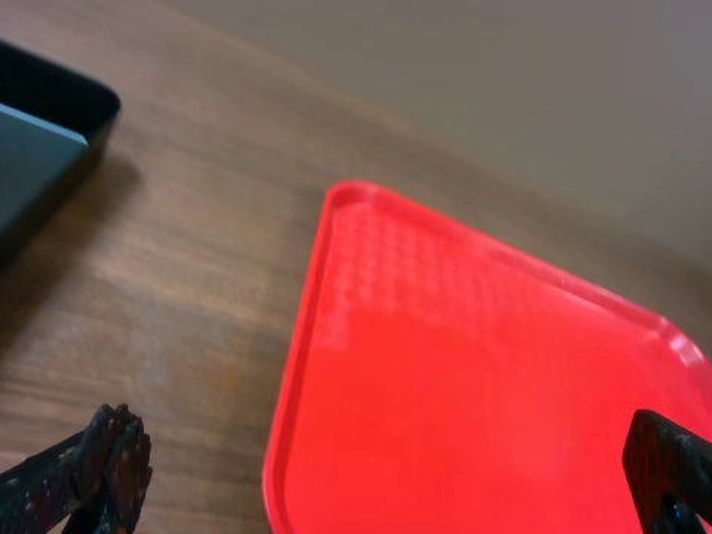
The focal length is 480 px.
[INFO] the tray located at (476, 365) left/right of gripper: right
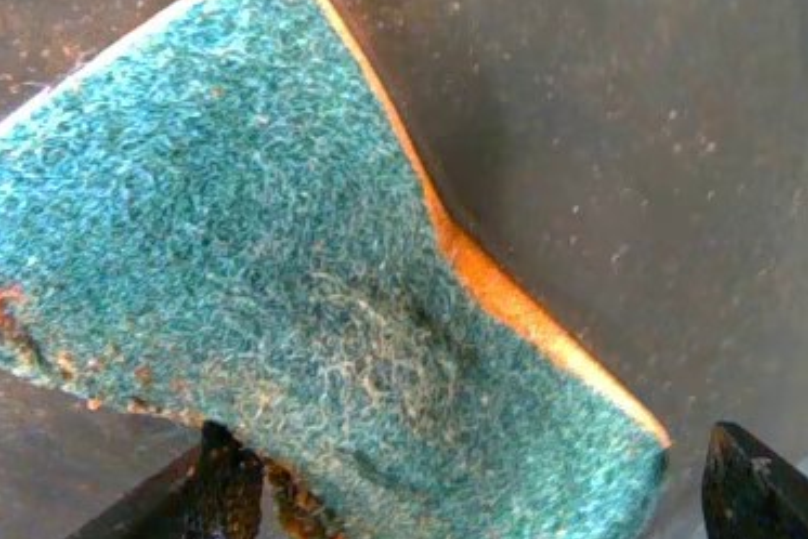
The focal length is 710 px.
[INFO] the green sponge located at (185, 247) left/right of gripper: left
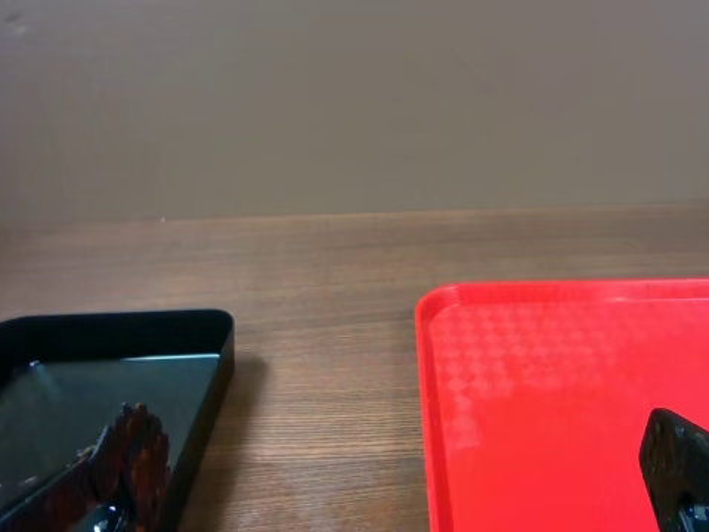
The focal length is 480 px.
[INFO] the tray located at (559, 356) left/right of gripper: right
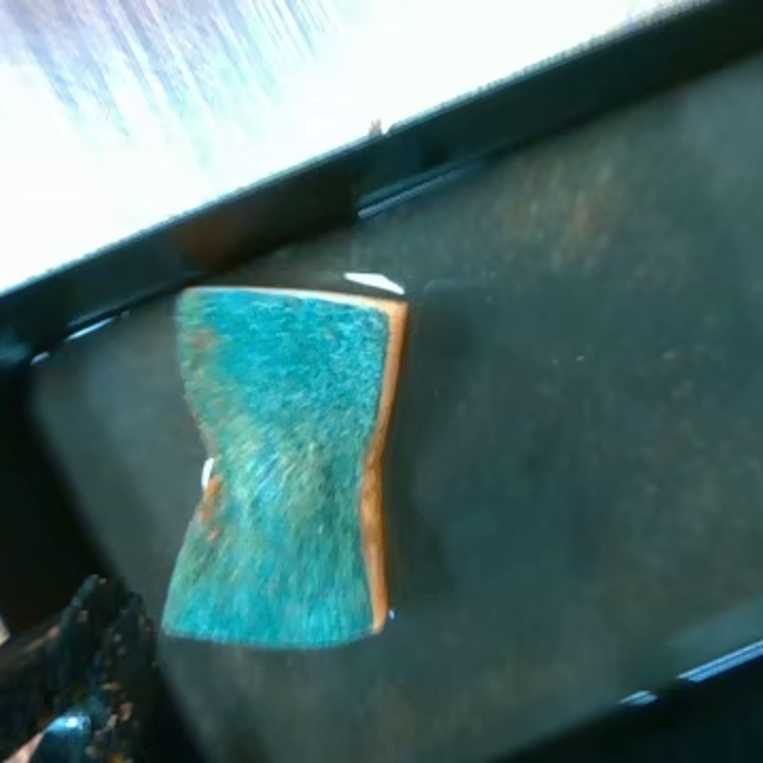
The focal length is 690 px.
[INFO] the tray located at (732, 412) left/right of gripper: right
